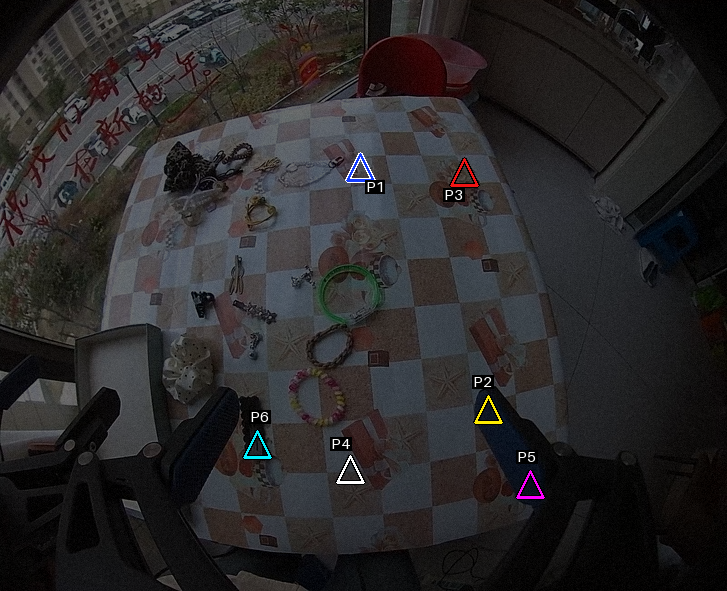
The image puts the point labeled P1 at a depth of 416 mm.
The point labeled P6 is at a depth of 307 mm.
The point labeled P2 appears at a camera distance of 96 mm.
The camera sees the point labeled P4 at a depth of 305 mm.
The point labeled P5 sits 59 mm from the camera.
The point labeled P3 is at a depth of 409 mm.
